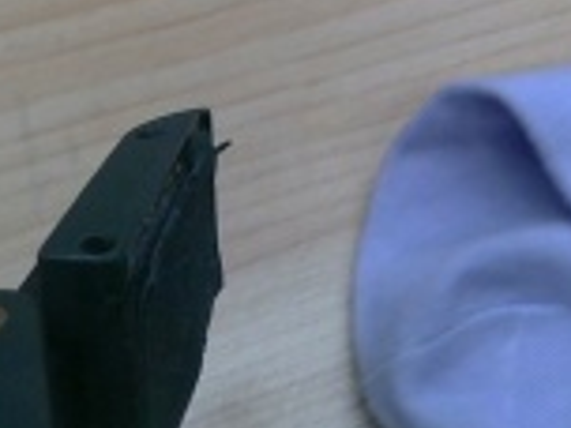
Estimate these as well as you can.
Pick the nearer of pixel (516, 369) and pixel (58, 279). I'd say pixel (58, 279).
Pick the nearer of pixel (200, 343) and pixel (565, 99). I'd say pixel (200, 343).
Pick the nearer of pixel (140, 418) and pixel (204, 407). I'd say pixel (140, 418).
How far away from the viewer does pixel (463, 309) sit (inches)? It's 6.2 inches away.
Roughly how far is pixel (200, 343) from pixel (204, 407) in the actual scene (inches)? Approximately 2.3 inches.
